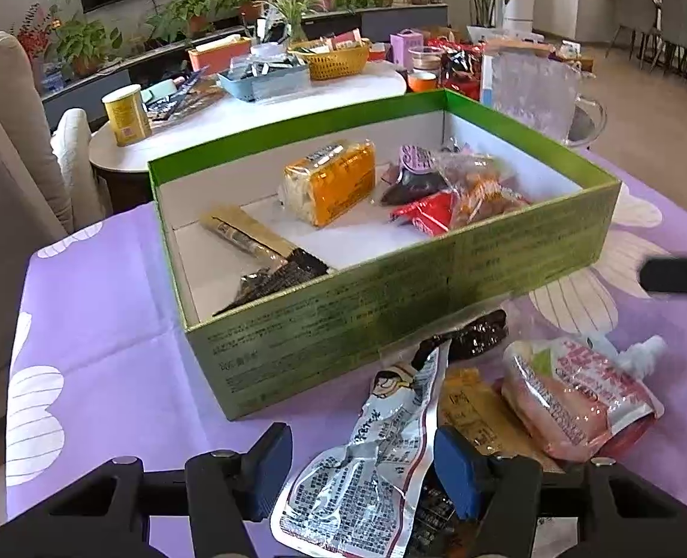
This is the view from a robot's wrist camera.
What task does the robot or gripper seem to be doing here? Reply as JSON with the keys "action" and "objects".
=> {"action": "sorting or packing", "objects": "packaged snacks"}
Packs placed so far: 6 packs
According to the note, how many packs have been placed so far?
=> The note says 6 packs have been placed so far.
How far does the camera sit from the green box @ (420, 288)? Answer in inches. Digits only.
=> 8.7
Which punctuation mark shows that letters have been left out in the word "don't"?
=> An apostrophe
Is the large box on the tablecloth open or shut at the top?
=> Open at the top
What is the true 3D distance from the yellow pack @ (474, 414) to the orange pack @ (336, 184)? Answer in inches. Digits only.
=> 7.9
From the cluttered round white table @ (300, 103), how far is the pink pouch @ (576, 402)? Answer in inches. Digits only.
=> 33.5
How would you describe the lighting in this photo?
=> The room is brightly and fairly evenly lit.
